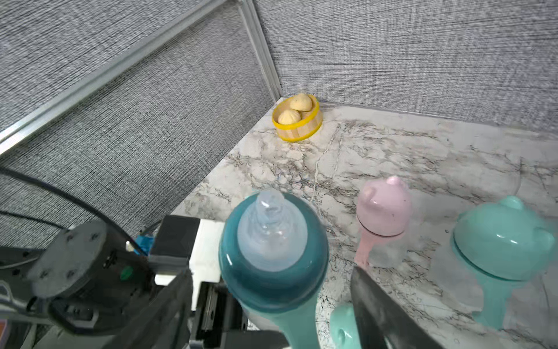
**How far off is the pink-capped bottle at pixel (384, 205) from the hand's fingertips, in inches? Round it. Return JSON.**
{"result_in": 8}

